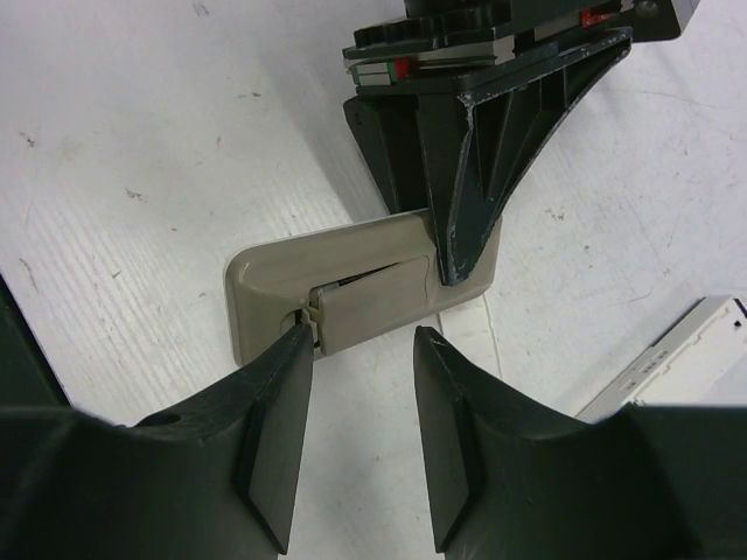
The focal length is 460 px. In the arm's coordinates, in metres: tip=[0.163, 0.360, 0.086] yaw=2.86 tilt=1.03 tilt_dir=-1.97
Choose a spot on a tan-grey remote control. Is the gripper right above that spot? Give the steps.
Tan-grey remote control: pixel (350, 274)
Going straight down, the gripper lands at: (350, 337)
Gap right in the picture ≈ -0.001 m
Gap up in the picture ≈ 0.023 m
Picture right, in the arm's axes = (cos(yaw), sin(yaw)) = (cos(2.86), sin(2.86)) = (-0.961, 0.278)
Picture up, in the arm's axes = (-sin(yaw), cos(yaw)) = (-0.278, -0.961)
Move = gap right × picture right + gap up × picture up = -0.001 × (-0.961, 0.278) + 0.023 × (-0.278, -0.961) = (-0.005, -0.022) m
New position = tip + move = (0.163, 0.360) + (-0.005, -0.022) = (0.158, 0.338) m
Length of the move = √((-0.005)² + (-0.022)²) = 0.023 m
Lined up (within 0.02 m)? 0.023 ≥ 0.02, so no
